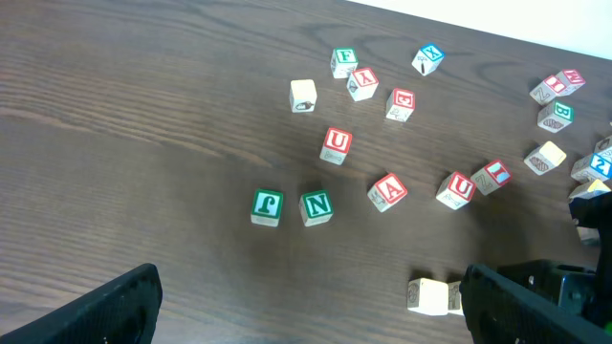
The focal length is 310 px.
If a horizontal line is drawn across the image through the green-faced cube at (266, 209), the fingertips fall below it.
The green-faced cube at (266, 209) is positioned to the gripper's left.
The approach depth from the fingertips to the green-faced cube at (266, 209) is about 20 cm.
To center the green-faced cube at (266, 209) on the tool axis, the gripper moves 4 cm left and 11 cm down.
